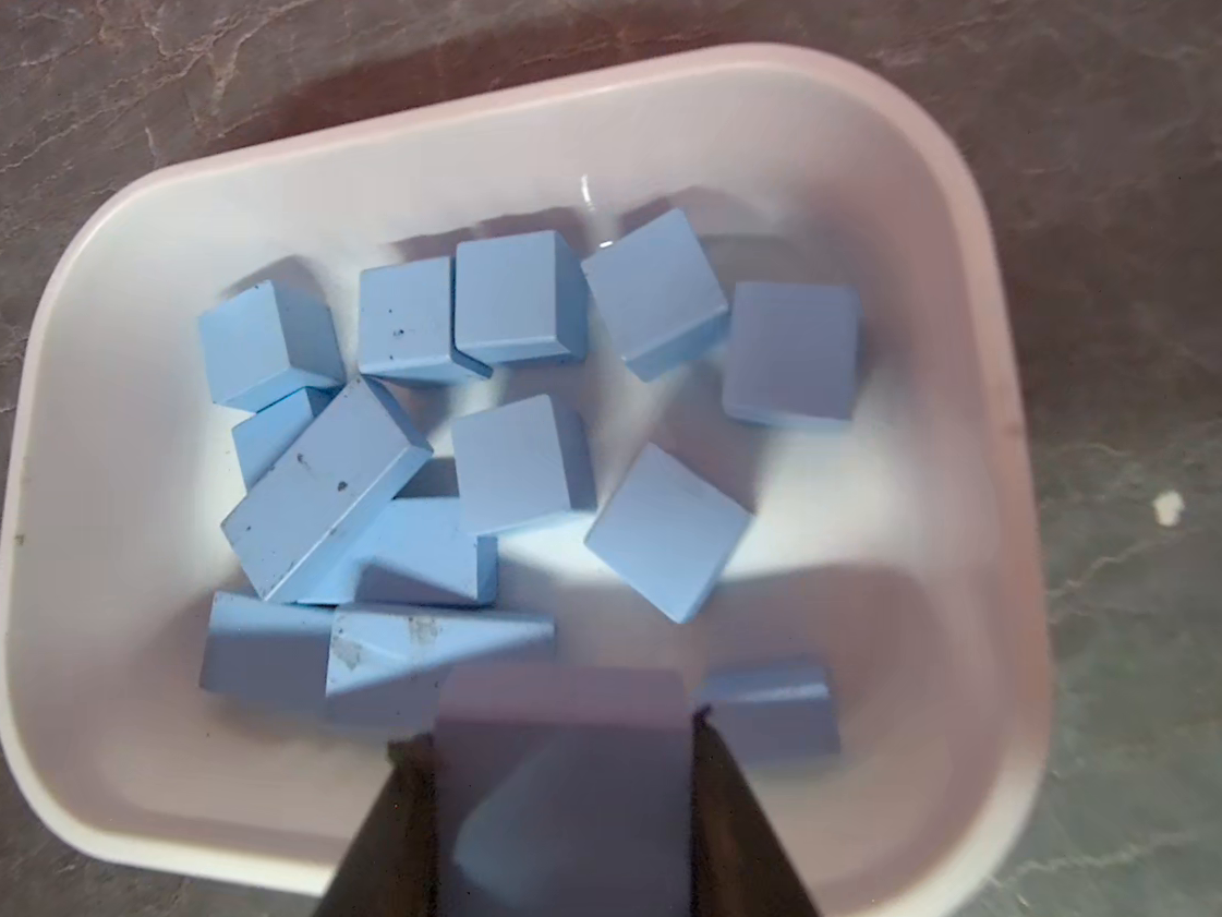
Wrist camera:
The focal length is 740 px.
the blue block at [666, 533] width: 30 mm
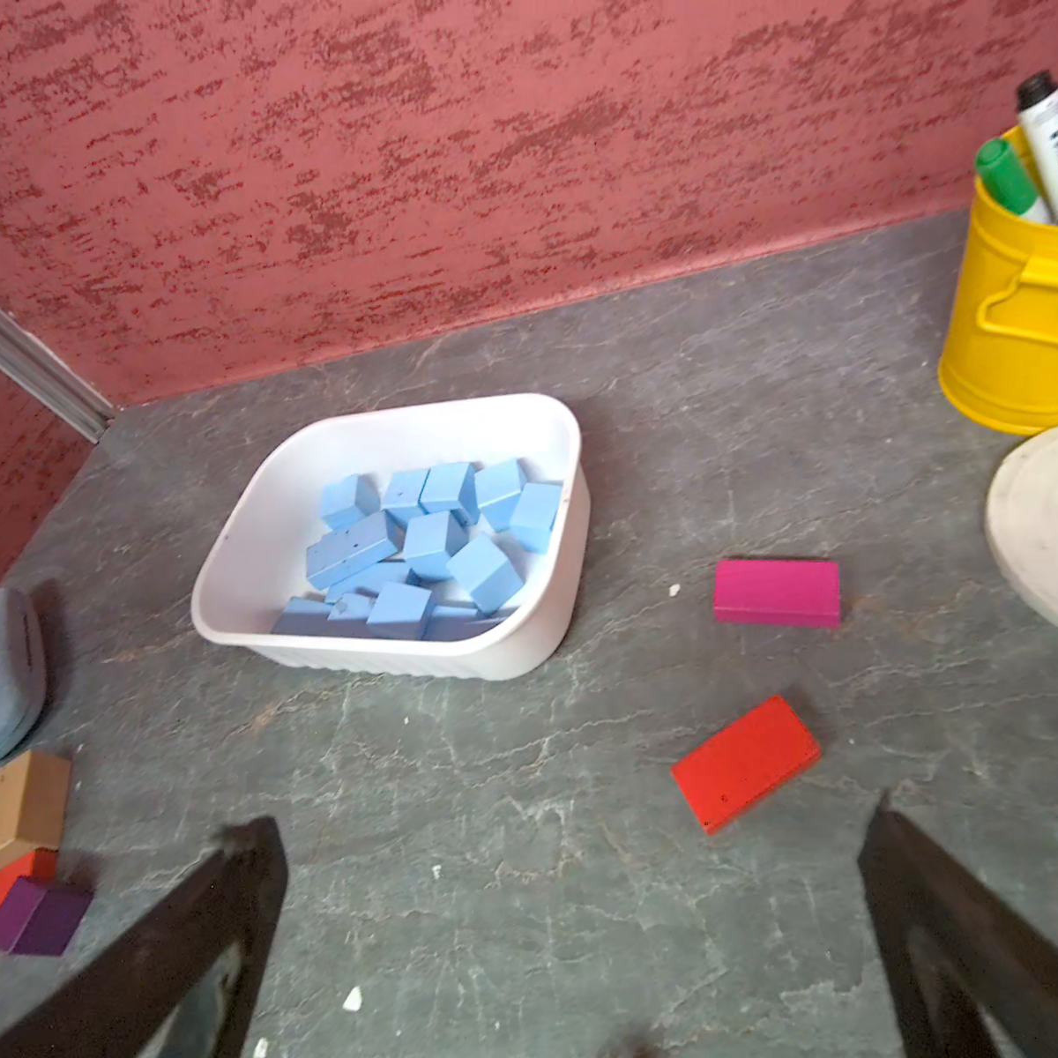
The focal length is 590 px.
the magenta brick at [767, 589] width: 32 mm
